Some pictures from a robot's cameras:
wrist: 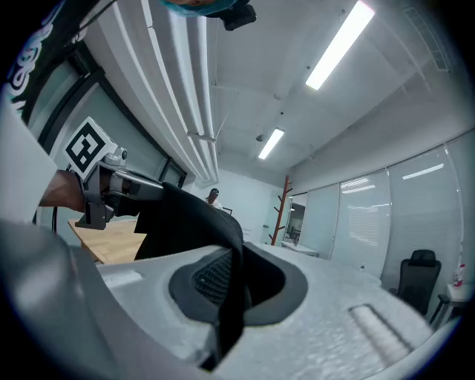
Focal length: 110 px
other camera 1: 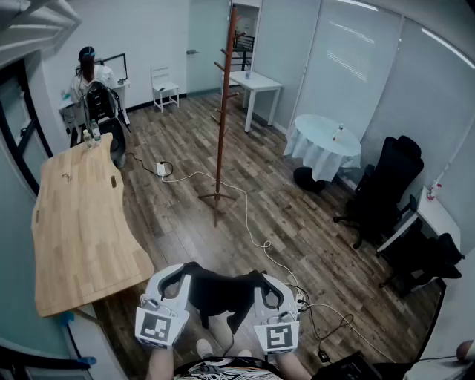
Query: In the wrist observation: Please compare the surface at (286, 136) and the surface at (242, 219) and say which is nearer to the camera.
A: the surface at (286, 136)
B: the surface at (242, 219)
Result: A
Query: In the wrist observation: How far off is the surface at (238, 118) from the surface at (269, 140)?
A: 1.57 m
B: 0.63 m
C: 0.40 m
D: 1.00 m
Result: D
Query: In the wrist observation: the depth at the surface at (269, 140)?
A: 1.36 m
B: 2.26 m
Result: B
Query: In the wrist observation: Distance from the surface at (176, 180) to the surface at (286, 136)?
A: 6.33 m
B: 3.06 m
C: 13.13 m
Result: B
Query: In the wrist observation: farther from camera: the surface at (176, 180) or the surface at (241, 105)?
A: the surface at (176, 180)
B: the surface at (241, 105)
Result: A
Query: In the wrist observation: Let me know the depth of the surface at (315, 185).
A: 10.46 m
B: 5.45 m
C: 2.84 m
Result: C
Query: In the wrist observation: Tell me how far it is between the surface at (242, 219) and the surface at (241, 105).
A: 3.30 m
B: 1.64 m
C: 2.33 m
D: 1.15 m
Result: A
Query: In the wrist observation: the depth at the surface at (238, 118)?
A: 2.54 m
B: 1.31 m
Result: A
